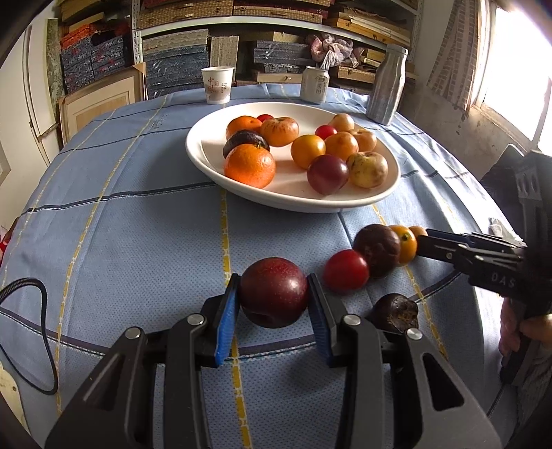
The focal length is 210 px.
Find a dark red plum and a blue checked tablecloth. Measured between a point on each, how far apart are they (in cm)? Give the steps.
Dark red plum: pixel (274, 292), depth ≈ 10.0 cm
Blue checked tablecloth: pixel (138, 221), depth ≈ 17.4 cm
Offset in the image plane ≈ 13.4 cm
Depth offset = 17.4 - 10.0 = 7.4 cm
Total distance = √(offset in the image plane² + depth offset²) = √(13.4² + 7.4²) = 15.3 cm
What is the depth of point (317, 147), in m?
0.203
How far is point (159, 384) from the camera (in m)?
0.089
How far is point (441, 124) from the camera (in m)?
1.033
